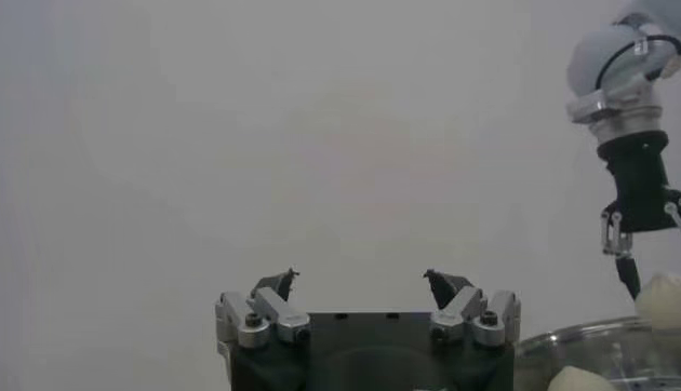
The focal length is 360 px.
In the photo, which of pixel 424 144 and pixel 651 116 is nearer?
pixel 651 116

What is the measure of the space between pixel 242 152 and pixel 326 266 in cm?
24.9

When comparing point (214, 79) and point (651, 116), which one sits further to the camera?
point (214, 79)

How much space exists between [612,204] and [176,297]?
665 millimetres

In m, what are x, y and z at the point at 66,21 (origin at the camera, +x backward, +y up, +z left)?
(-0.596, 0.294, 0.462)

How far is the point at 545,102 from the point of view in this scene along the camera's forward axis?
65.4 centimetres

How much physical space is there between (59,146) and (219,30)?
0.341 metres

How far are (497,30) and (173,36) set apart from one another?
22.90 inches

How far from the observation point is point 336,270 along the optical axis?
0.627 metres

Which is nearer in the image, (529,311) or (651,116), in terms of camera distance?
(651,116)

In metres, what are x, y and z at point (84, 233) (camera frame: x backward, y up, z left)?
(-0.612, -0.066, 0.443)

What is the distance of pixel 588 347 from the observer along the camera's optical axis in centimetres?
46.0

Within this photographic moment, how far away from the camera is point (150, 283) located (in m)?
0.614

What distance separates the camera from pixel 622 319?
454mm

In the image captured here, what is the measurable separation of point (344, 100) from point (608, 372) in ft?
1.816

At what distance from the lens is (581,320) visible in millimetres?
643

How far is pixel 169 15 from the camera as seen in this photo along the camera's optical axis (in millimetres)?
610

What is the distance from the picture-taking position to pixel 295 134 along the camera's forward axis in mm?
634

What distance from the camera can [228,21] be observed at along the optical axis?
2.025 ft

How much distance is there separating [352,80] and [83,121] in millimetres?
475

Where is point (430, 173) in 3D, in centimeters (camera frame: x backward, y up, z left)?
(-64.4, 4.0, -16.4)
